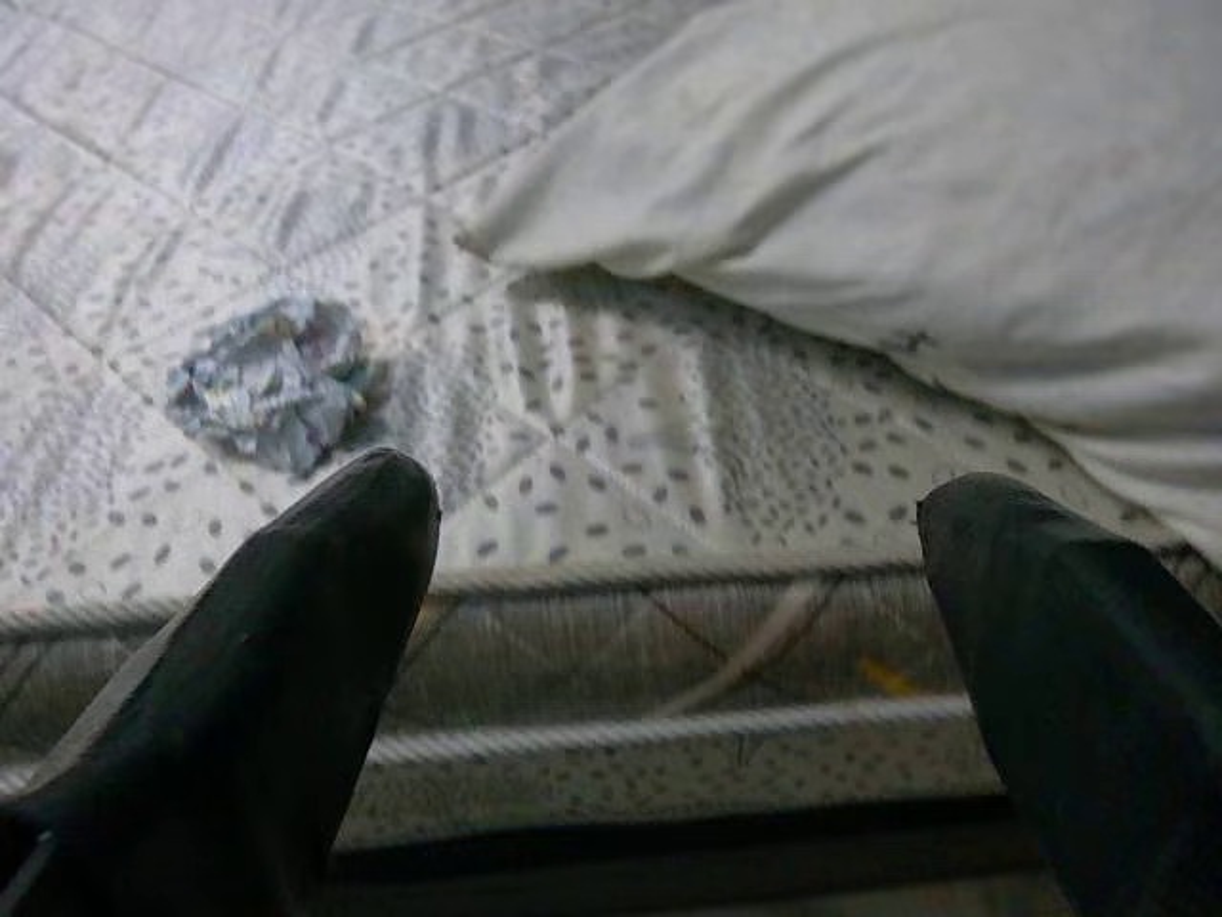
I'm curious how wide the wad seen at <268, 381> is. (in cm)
Approx. 8.3cm.

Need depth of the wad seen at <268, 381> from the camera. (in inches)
Approx. 12.5in.

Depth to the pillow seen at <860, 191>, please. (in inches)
Approx. 11.6in.

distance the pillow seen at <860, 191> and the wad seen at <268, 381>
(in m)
Approx. 0.247m.

